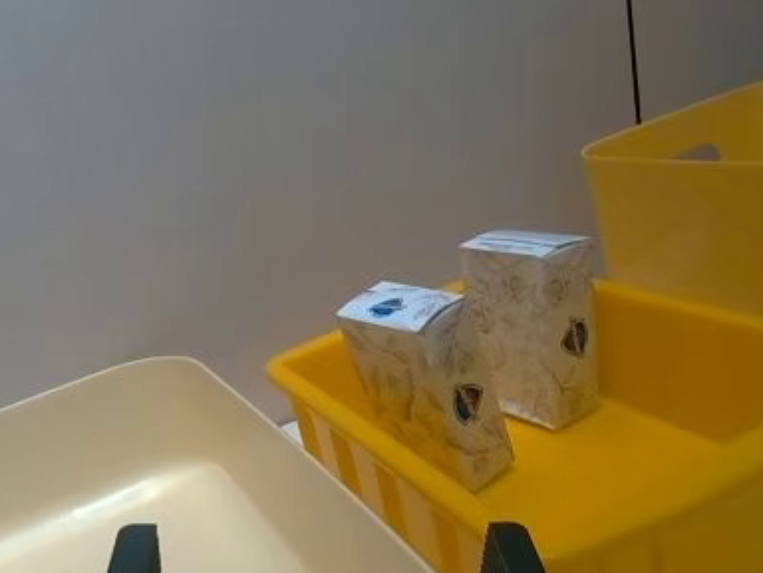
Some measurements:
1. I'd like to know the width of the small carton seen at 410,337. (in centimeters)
6.2 centimeters
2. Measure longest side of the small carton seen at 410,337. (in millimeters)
108 millimeters
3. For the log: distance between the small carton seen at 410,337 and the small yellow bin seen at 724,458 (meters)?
0.139 meters
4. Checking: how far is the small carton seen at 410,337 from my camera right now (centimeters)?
35.0 centimeters
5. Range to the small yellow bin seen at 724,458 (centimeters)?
25.3 centimeters
